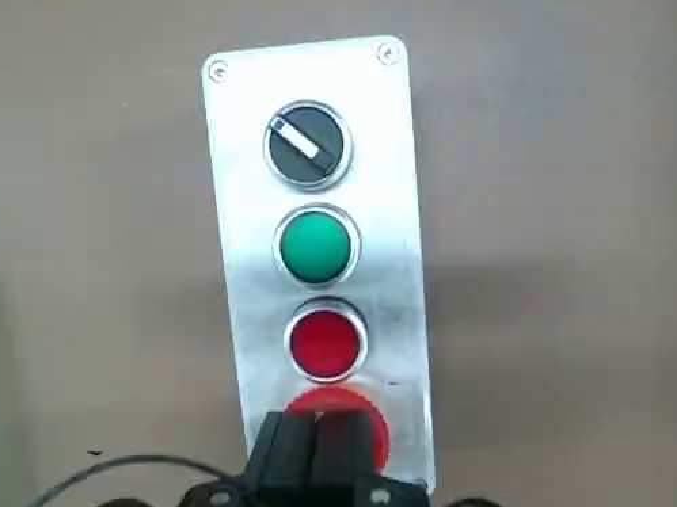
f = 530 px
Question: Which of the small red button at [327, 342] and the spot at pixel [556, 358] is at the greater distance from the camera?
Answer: spot at pixel [556, 358]

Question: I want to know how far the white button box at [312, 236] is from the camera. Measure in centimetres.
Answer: 17.5

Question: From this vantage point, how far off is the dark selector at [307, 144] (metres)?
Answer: 0.169

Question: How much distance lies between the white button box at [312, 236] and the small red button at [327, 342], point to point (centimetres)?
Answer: 3.6

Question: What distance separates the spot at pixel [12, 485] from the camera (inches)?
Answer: 11.0

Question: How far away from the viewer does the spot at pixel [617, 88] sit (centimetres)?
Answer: 23.5

